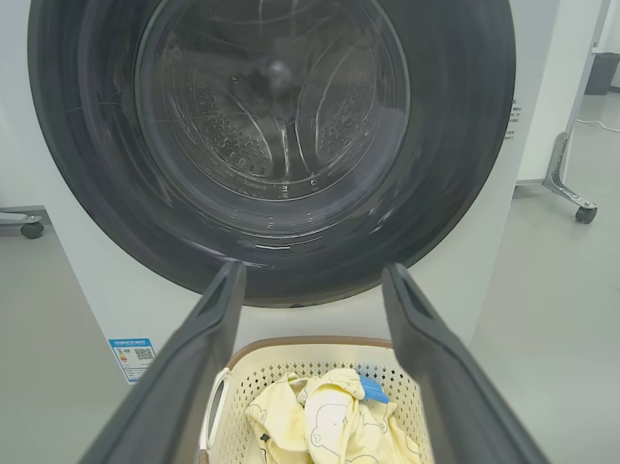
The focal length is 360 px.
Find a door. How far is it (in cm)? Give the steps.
Pixel: (87, 149)
Endpoints: (44, 137), (502, 137)
Apparent size = 502 - 44 = 458 px
True size ≈ 46.9 cm
Distance = focal length · true size / apparent size = 360 · 46.9 / 458 = 36.9 cm
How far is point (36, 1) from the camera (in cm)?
30.6
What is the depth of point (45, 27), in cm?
31.5
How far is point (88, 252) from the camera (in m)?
0.46
